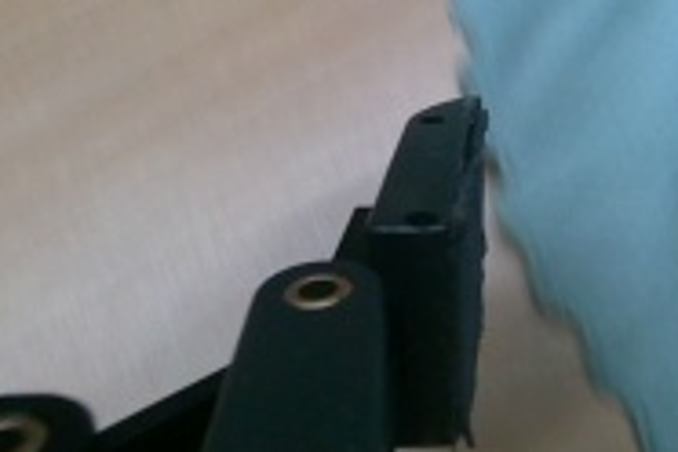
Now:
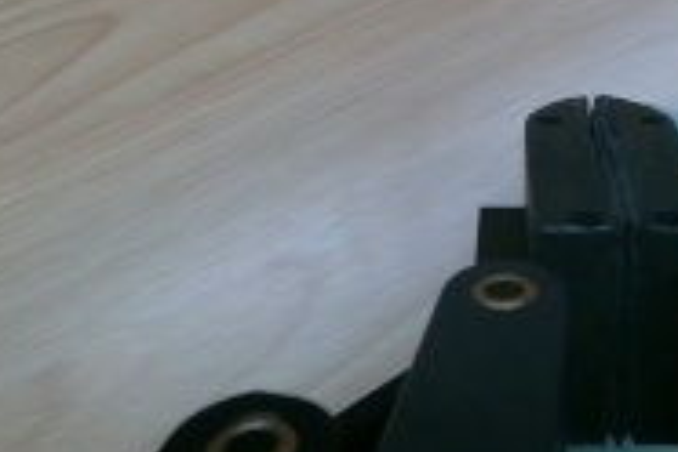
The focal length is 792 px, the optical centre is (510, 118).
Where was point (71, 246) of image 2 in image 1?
out of view
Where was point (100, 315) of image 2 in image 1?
out of view
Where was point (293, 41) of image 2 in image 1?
out of view
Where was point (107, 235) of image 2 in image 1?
out of view
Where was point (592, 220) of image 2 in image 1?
on the gripper
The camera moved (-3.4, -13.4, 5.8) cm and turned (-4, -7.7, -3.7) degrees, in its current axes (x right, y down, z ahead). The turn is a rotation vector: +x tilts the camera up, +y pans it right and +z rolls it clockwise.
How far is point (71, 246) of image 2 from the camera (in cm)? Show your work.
Same point in image 1: out of view, so can't triangulate
Depth by eye ≈ 13.2 cm
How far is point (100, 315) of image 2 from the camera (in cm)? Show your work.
Same point in image 1: out of view, so can't triangulate
Depth by eye ≈ 12.7 cm
